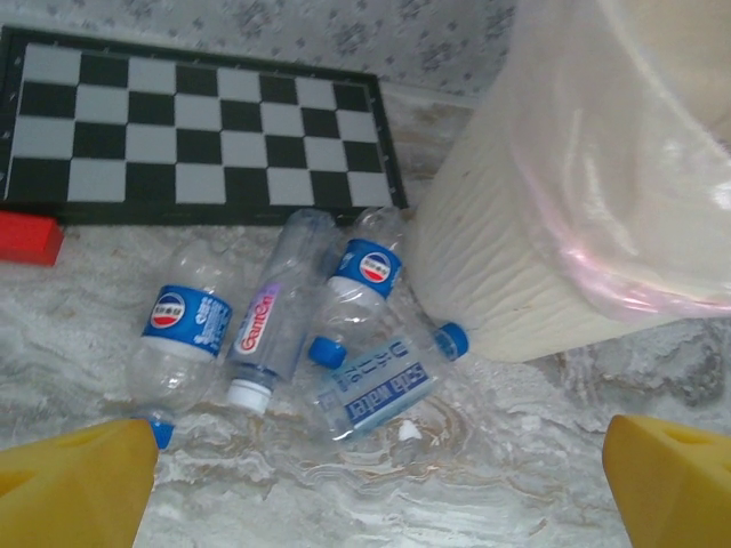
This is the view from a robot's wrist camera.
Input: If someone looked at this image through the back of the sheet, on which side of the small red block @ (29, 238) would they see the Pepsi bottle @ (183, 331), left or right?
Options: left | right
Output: left
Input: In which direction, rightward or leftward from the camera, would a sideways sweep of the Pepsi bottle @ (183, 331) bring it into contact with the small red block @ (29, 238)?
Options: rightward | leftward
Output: leftward
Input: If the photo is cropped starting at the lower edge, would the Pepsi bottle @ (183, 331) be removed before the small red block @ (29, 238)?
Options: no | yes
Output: yes
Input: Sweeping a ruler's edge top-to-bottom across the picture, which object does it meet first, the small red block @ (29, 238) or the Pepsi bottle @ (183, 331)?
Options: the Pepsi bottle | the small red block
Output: the small red block
